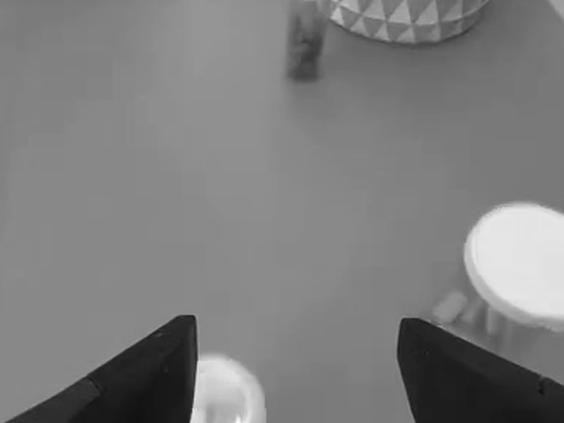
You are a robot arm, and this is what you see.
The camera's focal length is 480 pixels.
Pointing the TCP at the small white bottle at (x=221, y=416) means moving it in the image down.
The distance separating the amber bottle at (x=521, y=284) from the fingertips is 0.091m.
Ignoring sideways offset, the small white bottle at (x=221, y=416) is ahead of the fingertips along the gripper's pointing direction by 0.014m.
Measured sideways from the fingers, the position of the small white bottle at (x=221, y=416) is 0.020m left.
